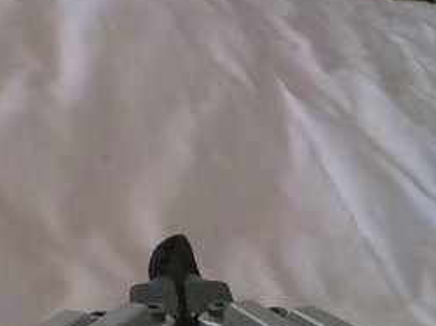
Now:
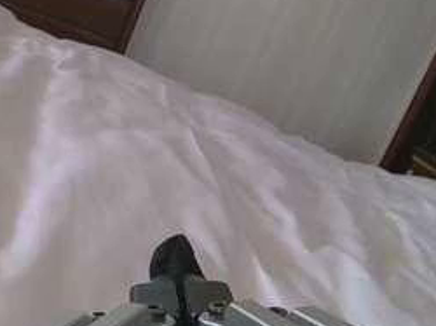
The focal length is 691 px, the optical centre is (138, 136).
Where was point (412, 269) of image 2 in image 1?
[420, 87]
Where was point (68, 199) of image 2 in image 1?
[101, 31]
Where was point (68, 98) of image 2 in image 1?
out of view
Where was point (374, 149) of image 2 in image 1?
out of view
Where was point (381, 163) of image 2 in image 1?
out of view
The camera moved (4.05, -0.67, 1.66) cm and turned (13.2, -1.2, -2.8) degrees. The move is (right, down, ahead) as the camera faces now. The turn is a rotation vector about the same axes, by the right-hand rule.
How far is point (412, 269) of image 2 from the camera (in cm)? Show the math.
Same point in image 1: (420, 87)
Lens distortion: small
With the camera's turn undone = (420, 87) rotated by (-13.2, 1.2, 2.8) degrees = (439, 262)
Shift in x = 439 − 412 = 27 px
Pixels from centre = 439 − 138 = 301 px
Depth = (focal length × move right − pixels from centre × move ahead) ÷ shift = (691 × 4.05 − 301 × 1.66) ÷ 27 = (2798.55 − 499.66) ÷ 27 = 2298.89 ÷ 27 = 85.1 cm
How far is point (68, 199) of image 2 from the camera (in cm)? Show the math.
Same point in image 1: (101, 31)
Lens distortion: small
With the camera's turn undone = (101, 31) rotated by (-13.2, 1.2, 2.8) degrees = (117, 190)
Shift in x = 117 − 68 = 49 px
Pixels from centre = 117 − 138 = -21 px
Depth = (focal length × move right − pixels from centre × move ahead) ÷ shift = (691 × 4.05 − (-21) × 1.66) ÷ 49 = (2798.55 − (-34.86)) ÷ 49 = 2833.41 ÷ 49 = 57.8 cm
